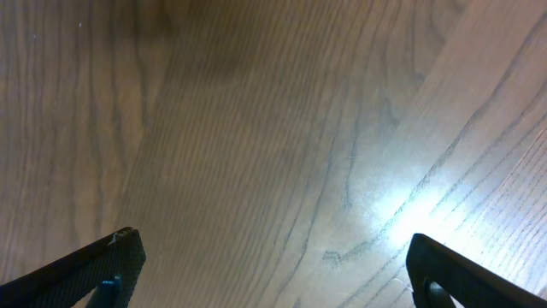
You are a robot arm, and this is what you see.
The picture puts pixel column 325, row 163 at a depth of 8.8 inches.
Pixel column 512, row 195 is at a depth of 8.7 inches.
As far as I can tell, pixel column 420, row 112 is 8.2 inches from the camera.
